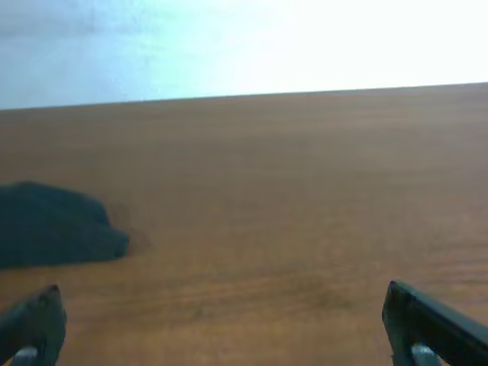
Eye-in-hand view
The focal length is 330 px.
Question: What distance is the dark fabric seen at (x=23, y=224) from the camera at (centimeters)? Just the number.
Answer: 29.5

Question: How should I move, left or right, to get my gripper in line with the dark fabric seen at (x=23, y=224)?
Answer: left

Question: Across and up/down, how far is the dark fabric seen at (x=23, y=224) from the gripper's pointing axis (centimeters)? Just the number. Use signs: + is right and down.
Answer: [-18.2, 9.0]

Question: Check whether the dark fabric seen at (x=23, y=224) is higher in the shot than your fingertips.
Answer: yes

